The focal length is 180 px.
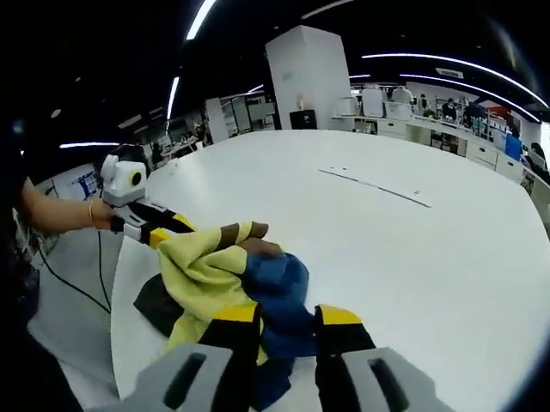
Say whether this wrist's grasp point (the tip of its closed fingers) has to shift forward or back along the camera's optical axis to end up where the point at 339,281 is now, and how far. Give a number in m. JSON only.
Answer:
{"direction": "forward", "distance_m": 0.060}

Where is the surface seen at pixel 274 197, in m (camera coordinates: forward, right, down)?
(0.379, -0.019, -0.048)

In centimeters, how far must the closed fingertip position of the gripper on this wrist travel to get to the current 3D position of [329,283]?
7.4

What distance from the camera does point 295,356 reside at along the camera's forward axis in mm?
109

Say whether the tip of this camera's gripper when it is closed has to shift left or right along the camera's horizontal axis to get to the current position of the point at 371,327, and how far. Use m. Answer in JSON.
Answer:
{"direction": "right", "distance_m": 0.071}

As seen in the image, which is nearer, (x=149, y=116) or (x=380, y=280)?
(x=380, y=280)

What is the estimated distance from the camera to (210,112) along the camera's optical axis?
4777 mm

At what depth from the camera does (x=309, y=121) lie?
90.50 inches

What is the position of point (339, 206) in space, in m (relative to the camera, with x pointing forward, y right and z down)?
(0.311, 0.098, -0.025)

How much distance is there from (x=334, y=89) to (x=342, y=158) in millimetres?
2586

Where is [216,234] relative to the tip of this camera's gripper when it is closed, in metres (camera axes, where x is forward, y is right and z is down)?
(0.017, -0.067, -0.043)

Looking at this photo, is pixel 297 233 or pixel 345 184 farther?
pixel 345 184

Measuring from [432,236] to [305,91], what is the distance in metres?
2.774

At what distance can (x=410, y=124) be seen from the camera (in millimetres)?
1464

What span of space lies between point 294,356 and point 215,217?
0.308 m

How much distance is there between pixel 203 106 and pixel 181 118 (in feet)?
2.605

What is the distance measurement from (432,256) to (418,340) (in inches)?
4.75

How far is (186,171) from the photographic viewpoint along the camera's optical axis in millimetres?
819

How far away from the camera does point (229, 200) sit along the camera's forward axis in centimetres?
41.1

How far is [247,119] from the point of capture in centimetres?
536.7

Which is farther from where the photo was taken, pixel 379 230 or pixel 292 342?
pixel 379 230

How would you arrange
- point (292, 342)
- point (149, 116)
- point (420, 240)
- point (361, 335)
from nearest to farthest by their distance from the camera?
point (361, 335)
point (292, 342)
point (420, 240)
point (149, 116)

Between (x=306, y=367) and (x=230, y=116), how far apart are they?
649.8cm

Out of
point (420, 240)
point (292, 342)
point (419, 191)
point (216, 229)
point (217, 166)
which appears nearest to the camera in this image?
point (292, 342)

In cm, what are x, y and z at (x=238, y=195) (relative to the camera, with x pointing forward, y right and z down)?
(42.3, -10.8, -6.1)

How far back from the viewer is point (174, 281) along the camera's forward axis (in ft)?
0.401

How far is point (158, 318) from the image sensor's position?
0.157 m
